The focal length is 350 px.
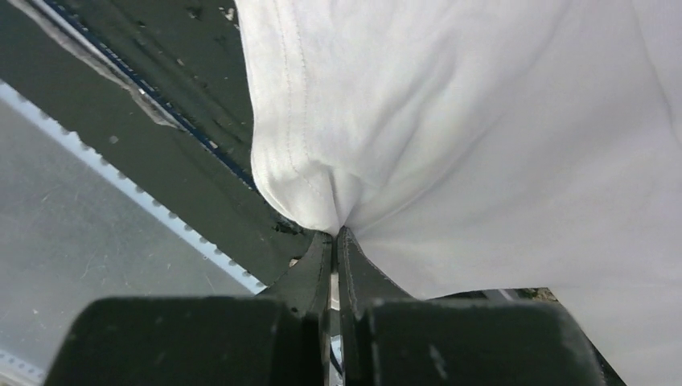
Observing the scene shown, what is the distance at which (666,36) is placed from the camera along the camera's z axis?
4.18 inches

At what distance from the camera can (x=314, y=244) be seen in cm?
11.9

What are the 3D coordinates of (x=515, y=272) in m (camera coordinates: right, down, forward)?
(0.085, 0.038, 0.167)

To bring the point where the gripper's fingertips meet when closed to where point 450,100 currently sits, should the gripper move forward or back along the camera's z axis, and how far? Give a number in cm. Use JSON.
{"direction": "back", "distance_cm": 2.2}

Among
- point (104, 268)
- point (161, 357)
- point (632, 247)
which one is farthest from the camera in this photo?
point (104, 268)

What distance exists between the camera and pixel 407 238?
0.533 ft

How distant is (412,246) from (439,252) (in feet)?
0.046

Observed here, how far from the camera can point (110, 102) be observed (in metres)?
0.155

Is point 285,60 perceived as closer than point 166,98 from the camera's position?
Yes

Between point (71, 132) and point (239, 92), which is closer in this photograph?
point (239, 92)

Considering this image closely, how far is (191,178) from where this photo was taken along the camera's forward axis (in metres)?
0.172

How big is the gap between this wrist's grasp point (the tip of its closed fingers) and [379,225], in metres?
0.020

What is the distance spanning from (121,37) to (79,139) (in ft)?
0.213

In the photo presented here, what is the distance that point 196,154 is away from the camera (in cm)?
16.3

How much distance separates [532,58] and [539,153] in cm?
3.8

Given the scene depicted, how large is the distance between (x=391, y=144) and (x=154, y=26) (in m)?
0.102

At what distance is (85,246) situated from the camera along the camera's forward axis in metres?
0.227

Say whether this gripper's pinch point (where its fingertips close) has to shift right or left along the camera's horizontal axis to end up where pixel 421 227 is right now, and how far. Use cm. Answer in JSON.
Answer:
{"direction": "right", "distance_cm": 3.9}

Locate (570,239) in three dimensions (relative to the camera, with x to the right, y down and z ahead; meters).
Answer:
(0.103, 0.020, 0.154)

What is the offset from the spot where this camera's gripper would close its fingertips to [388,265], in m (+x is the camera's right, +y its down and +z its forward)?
(0.025, 0.018, 0.022)

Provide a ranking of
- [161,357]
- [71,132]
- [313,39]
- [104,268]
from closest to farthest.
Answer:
1. [161,357]
2. [313,39]
3. [71,132]
4. [104,268]

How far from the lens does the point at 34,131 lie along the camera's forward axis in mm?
175

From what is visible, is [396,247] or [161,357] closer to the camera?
[161,357]

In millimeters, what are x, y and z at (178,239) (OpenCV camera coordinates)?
(-95, 26, 204)

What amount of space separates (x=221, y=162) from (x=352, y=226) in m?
0.069

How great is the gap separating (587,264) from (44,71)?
0.845 ft

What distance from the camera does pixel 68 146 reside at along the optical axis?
0.176 metres
